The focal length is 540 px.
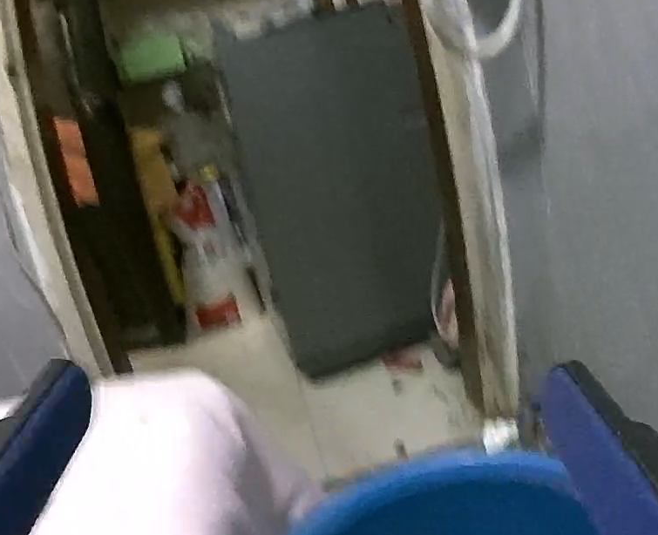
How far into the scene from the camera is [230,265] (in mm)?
1738

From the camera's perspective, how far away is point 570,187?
786 millimetres

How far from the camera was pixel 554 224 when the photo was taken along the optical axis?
0.86 m

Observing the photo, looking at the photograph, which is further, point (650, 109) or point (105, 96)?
point (105, 96)

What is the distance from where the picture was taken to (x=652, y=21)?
1.614 feet

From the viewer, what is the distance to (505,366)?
977 millimetres

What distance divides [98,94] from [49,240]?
2.867ft

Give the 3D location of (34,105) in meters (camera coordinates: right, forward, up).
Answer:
(-0.478, 0.744, 0.252)

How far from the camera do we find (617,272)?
718mm

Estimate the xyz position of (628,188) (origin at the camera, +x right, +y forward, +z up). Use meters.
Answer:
(0.411, 0.644, 0.098)

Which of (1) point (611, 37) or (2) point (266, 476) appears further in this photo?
(1) point (611, 37)

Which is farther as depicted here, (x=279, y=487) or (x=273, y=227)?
(x=273, y=227)

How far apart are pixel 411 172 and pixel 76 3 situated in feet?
3.67

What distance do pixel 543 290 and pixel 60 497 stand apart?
0.85 m

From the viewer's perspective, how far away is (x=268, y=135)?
1115mm

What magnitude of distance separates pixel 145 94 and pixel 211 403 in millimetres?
1502

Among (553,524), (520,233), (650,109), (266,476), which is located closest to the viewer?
(553,524)

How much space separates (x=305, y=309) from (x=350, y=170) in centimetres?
34.1

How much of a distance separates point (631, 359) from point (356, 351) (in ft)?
2.37

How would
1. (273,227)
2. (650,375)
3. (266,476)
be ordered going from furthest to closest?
1. (273,227)
2. (650,375)
3. (266,476)

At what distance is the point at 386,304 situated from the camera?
4.273 feet

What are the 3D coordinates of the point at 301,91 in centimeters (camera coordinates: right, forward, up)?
(-5.7, 110.7, 37.8)

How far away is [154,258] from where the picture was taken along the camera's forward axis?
5.376 ft
